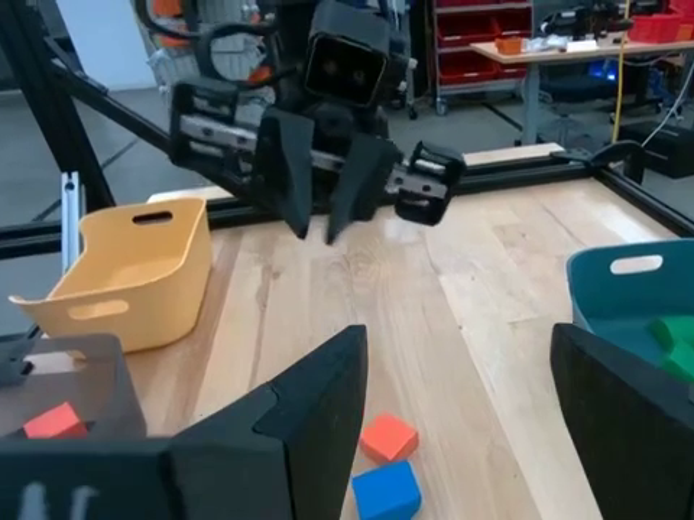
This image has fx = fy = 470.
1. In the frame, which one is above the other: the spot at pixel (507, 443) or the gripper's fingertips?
the gripper's fingertips
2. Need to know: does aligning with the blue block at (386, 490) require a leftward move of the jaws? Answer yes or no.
yes
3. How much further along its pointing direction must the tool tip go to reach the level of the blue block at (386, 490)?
12.2 centimetres
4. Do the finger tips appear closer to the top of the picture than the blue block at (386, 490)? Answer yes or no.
yes
